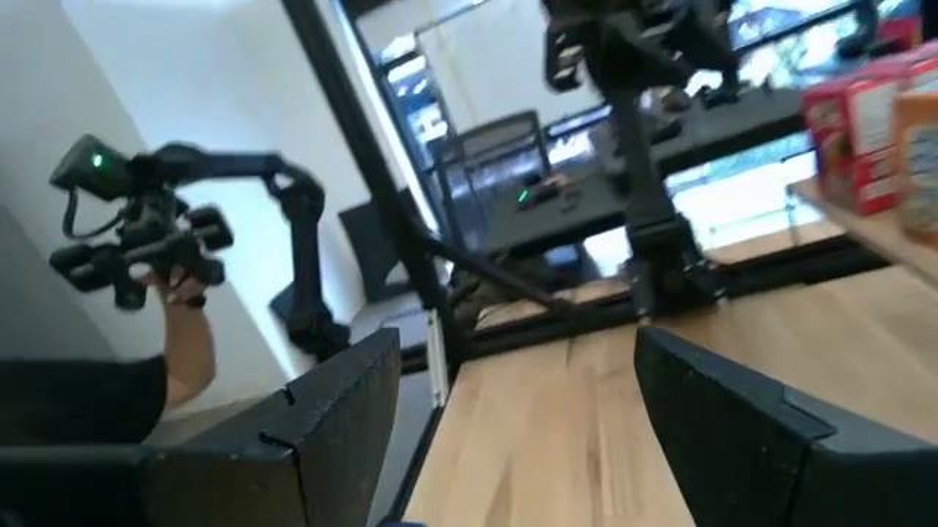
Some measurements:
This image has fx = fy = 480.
To grasp the orange box seen at (x=916, y=103), the jaws have to slide right.
The forward offset of the orange box seen at (x=916, y=103) from the gripper's fingertips along the gripper's axis is 271 millimetres.
Viewed through the wrist-mounted camera, the orange box seen at (x=916, y=103) is displaced vertically from the gripper's boresight by 44 millimetres up.
